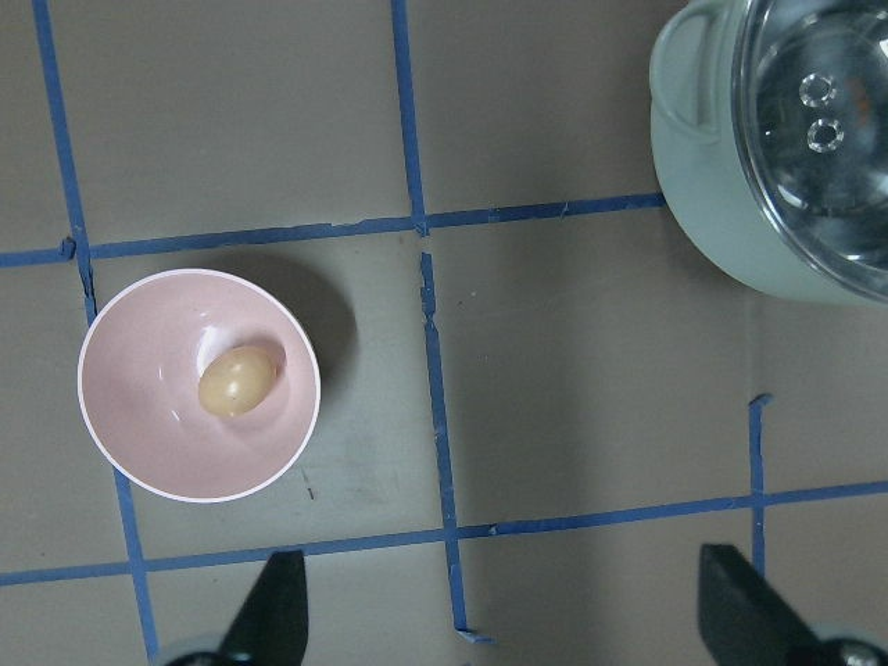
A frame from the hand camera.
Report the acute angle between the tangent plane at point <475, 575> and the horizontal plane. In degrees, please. About 0°.
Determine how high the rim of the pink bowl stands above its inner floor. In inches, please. About 2.3 inches.
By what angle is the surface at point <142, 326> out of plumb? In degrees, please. About 28°.
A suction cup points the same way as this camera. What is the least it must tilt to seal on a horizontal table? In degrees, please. About 9°.
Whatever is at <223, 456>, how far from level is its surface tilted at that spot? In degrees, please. About 60°.
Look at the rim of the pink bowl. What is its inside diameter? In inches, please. About 5.6 inches.
